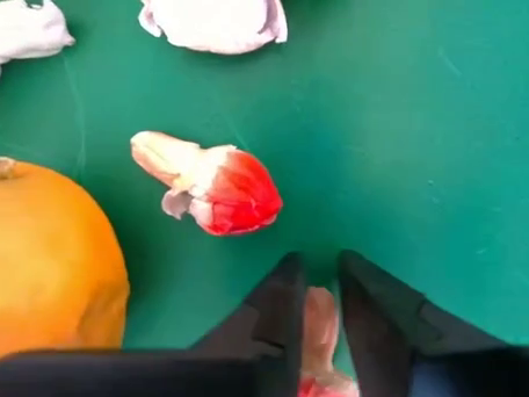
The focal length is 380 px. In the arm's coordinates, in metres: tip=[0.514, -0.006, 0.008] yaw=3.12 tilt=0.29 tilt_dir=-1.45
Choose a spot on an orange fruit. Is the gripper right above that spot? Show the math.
Orange fruit: at (1, 279)
Going straight down, the gripper lands at: (314, 273)
Gap right in the image ≈ -0.059 m
Gap up in the image ≈ 0.009 m
Image right, in the arm's axes = (cos(yaw), sin(yaw)) = (cos(3.12), sin(3.12)) = (-1.000, 0.022)
Image up, in the arm's axes = (-sin(yaw), cos(yaw)) = (-0.022, -1.000)
Move = gap right · image right + gap up · image up = -0.059 · (-1.000, 0.022) + 0.009 · (-0.022, -1.000) = (0.059, -0.010) m
New position = tip + move = (0.514, -0.006) + (0.059, -0.010) = (0.573, -0.016) m
Length of the move = √(0.059² + (-0.010)²) = 0.060 m
Lined up (within 0.02 m)? 0.060 ≥ 0.02, so no
